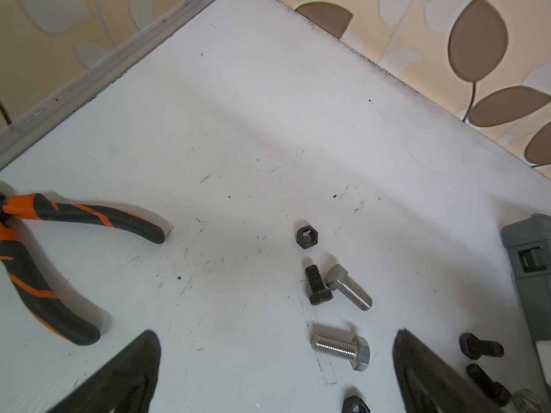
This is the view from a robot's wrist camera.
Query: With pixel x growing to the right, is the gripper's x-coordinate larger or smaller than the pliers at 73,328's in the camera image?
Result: larger
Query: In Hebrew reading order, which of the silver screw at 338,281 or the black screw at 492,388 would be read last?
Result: the silver screw
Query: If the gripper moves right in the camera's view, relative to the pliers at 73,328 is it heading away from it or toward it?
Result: away from it
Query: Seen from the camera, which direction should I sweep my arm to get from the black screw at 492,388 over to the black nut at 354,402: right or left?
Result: left
